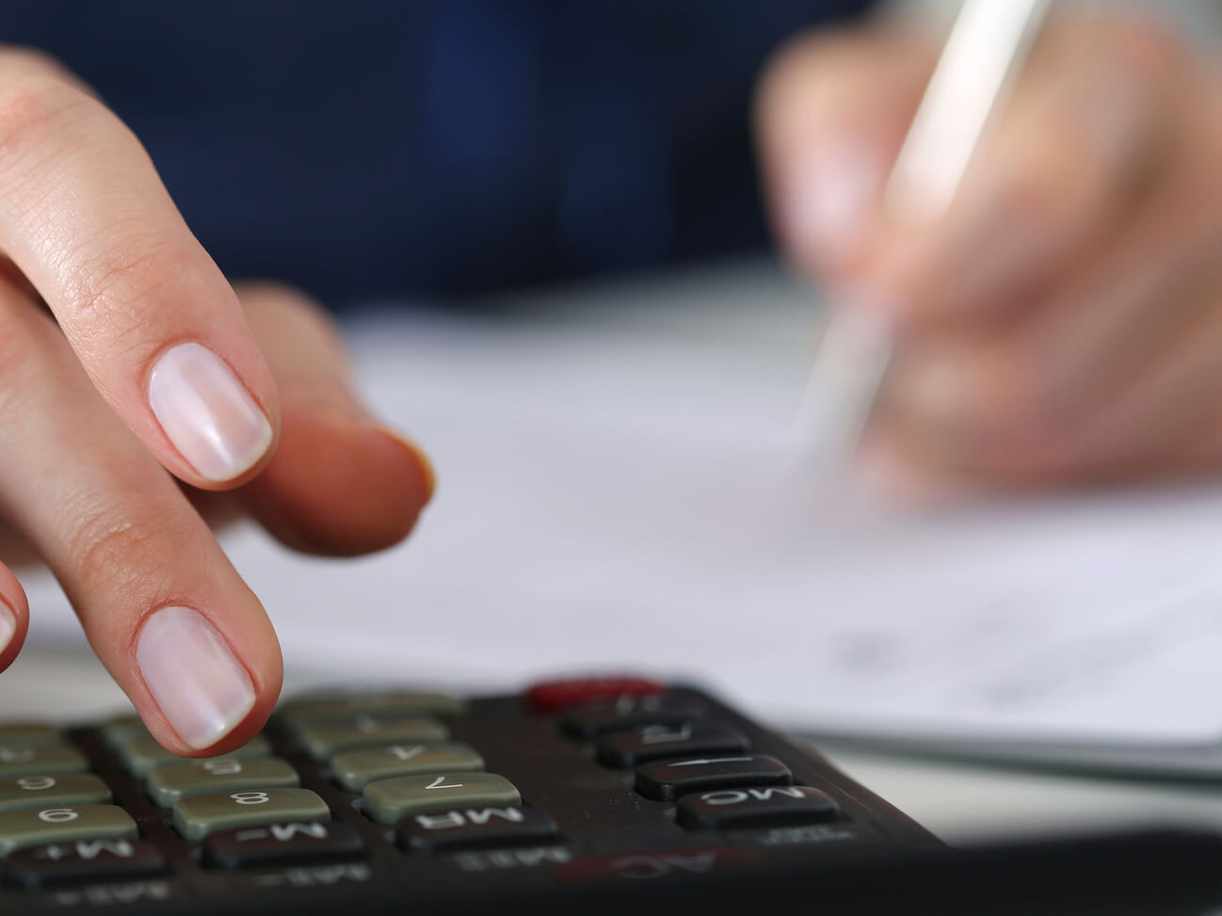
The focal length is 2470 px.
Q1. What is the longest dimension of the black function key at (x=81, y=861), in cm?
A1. 1.3 cm

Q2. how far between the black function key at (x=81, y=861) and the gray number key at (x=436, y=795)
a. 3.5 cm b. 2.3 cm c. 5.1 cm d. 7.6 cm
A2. a. 3.5 cm

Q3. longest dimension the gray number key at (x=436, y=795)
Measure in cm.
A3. 1.4 cm

